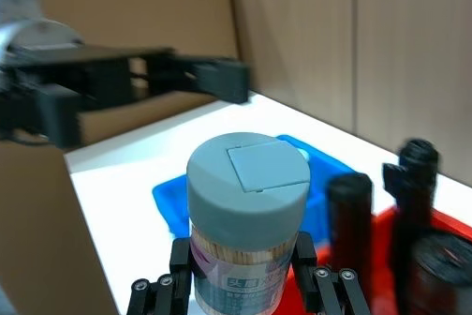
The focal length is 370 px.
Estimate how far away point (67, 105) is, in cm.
12.6
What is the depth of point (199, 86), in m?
0.19
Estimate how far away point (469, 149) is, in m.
0.51
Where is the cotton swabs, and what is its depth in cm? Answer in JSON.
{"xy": [247, 217], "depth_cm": 12.1}
